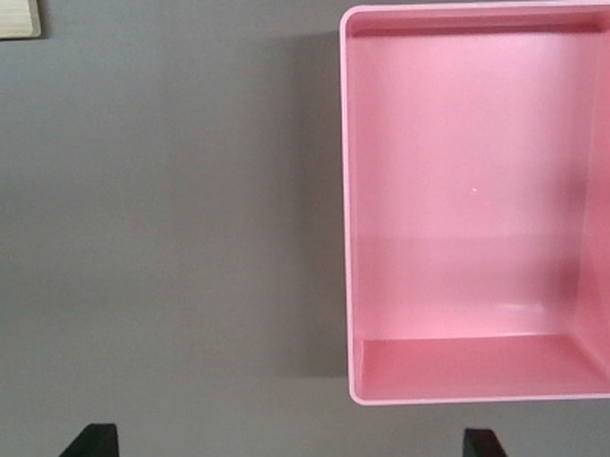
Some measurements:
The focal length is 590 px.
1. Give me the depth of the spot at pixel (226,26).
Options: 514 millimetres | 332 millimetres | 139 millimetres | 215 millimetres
514 millimetres
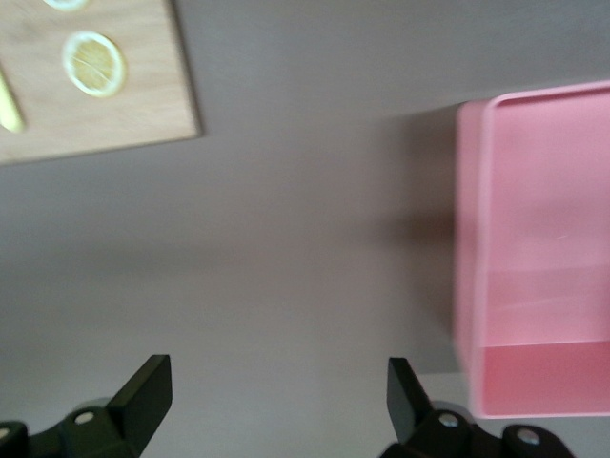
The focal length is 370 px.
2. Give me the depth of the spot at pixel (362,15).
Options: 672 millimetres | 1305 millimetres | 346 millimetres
346 millimetres
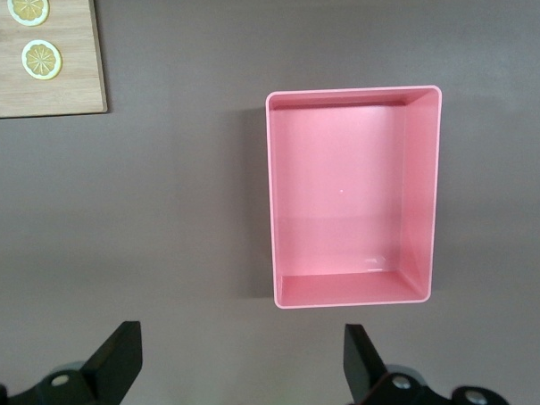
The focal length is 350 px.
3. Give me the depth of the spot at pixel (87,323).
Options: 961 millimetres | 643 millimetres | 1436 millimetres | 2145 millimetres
643 millimetres
